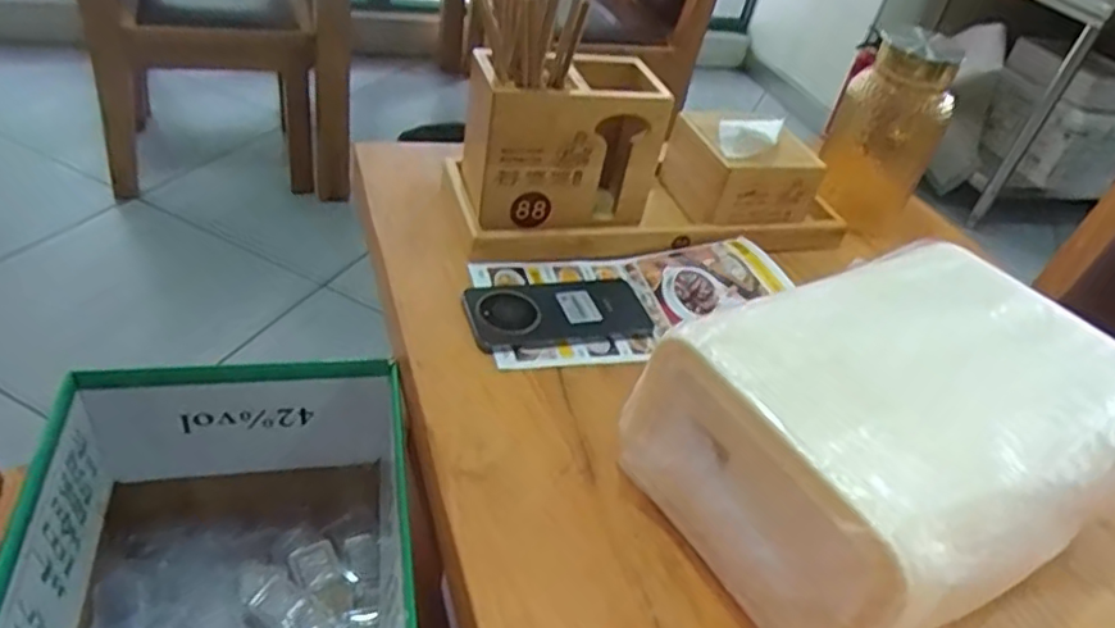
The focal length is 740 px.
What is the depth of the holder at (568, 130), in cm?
69.8
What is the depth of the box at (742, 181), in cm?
77.8
